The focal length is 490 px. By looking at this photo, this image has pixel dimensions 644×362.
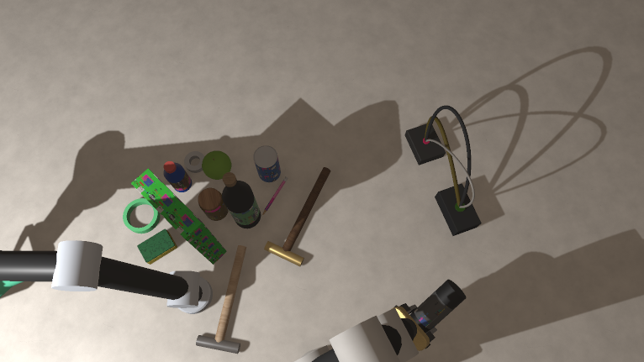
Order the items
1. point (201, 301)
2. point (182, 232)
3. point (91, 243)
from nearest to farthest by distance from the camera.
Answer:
point (91, 243), point (182, 232), point (201, 301)

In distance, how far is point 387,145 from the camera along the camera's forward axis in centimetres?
146.0

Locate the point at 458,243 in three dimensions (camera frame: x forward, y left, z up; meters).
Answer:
(1.355, -0.381, -0.176)

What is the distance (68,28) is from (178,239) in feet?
2.737

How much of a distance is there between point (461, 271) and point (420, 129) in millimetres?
424

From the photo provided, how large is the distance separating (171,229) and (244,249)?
22.1 centimetres

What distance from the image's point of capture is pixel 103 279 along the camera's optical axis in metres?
0.921

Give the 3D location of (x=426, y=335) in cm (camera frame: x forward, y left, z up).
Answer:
(107.9, -23.3, -34.4)

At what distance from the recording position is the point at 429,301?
117.0cm

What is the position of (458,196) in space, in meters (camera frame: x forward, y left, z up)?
(1.321, -0.371, -0.043)

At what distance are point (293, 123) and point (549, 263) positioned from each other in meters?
0.830

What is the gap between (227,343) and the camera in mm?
1237

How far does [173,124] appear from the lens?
4.859 feet

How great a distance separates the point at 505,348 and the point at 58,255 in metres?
1.071

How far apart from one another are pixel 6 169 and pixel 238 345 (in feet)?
2.863

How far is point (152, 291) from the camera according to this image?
1057 mm

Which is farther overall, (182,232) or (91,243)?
(182,232)

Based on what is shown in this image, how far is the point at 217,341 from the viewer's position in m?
1.237

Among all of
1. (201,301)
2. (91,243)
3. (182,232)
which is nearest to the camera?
(91,243)

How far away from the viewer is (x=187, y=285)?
1165 mm

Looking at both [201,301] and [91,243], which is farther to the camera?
[201,301]

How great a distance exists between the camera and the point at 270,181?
140.1 centimetres
